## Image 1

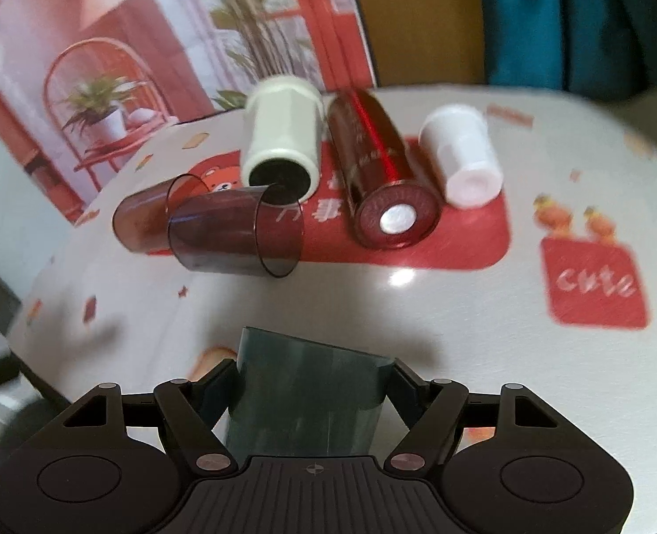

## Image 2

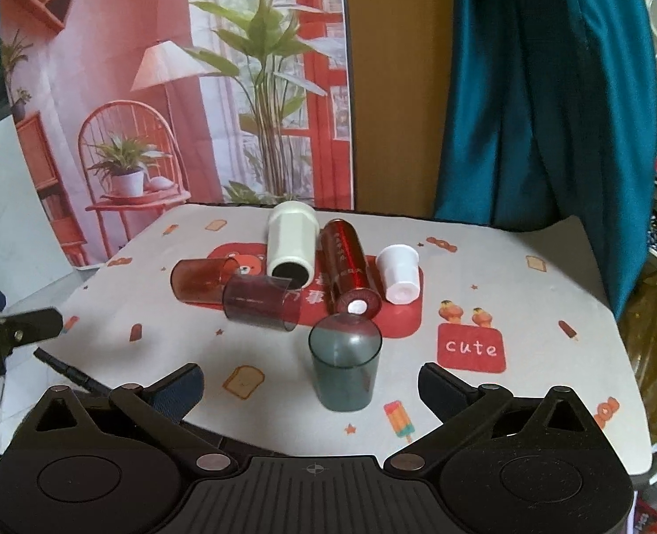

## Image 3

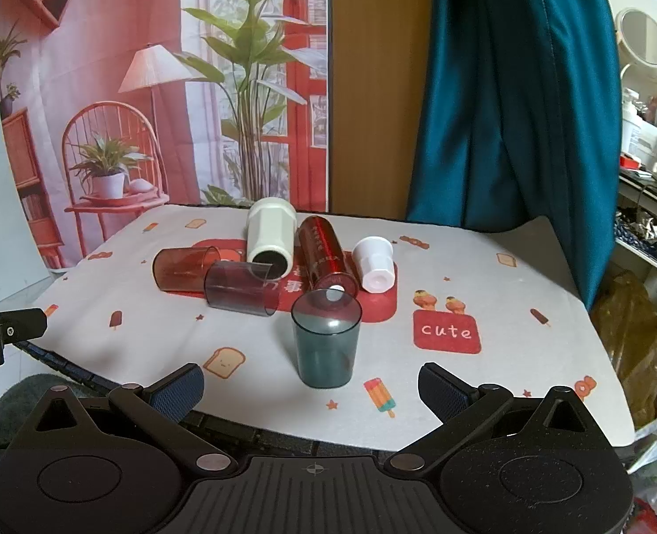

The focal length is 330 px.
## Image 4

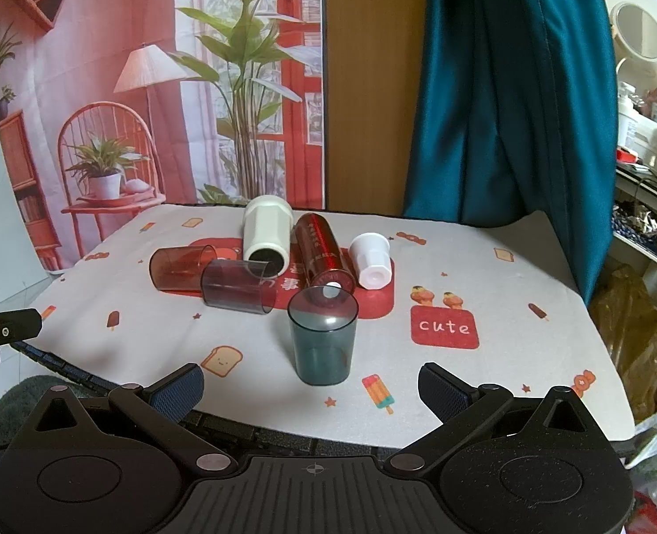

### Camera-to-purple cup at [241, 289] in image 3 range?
414 millimetres.

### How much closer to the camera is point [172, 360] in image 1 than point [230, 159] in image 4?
648 millimetres.

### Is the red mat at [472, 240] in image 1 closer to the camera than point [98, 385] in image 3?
Yes.

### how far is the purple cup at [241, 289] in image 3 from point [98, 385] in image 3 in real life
233 millimetres.

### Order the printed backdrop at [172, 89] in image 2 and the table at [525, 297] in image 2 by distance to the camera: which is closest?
The table.

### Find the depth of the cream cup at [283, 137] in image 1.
263 millimetres.

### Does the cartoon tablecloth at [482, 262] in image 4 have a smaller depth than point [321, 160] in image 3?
Yes.

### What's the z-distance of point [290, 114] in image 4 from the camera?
815 millimetres.

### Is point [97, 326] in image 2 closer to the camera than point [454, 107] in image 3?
Yes.

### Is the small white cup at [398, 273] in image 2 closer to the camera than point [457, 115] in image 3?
Yes.

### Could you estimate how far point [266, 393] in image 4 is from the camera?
336 millimetres.

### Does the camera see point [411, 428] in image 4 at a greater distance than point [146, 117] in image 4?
No.

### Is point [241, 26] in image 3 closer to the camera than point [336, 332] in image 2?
No.

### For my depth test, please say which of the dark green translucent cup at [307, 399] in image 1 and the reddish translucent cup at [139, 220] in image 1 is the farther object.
The reddish translucent cup.

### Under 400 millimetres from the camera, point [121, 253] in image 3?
No.

